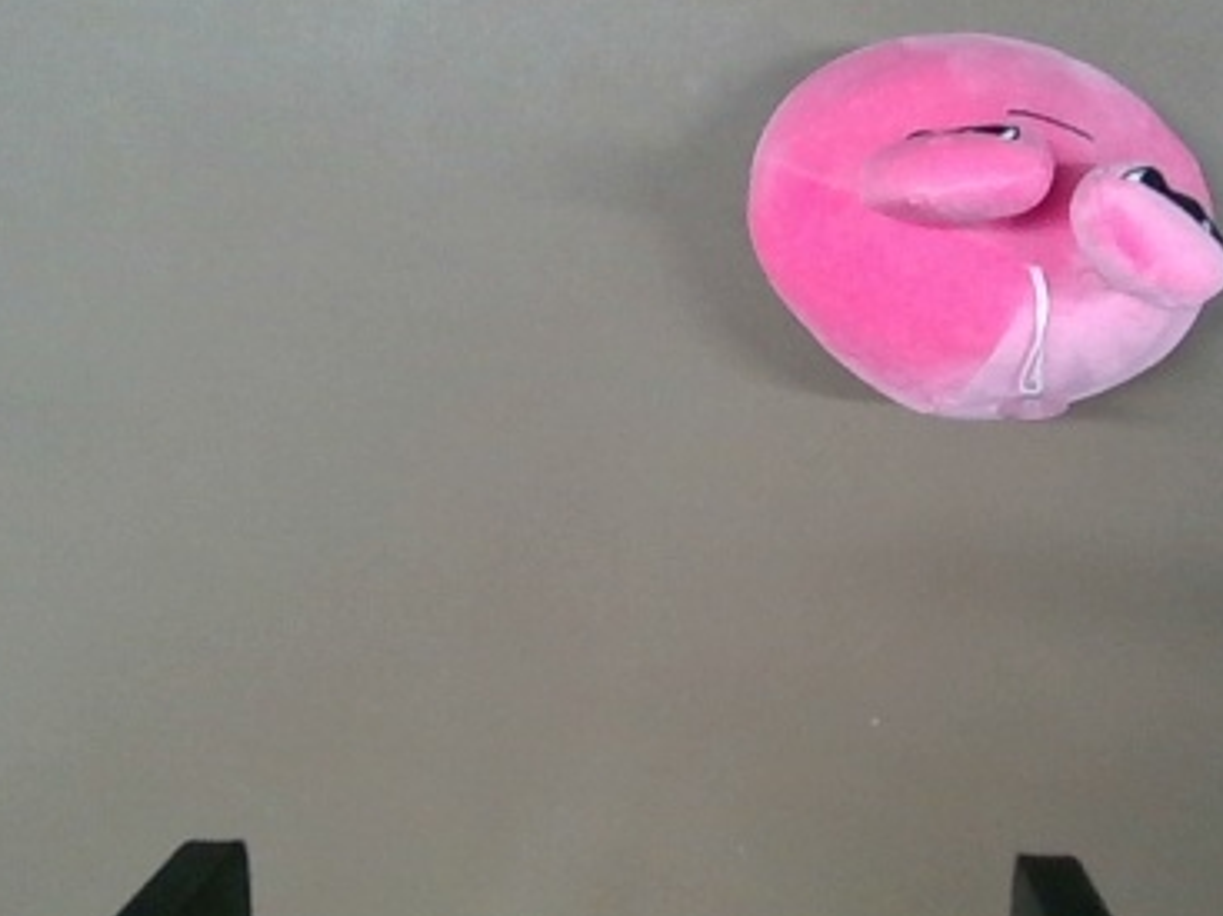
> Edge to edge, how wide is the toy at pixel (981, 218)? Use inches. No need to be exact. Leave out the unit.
7
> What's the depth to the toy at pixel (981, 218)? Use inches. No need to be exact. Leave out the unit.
16
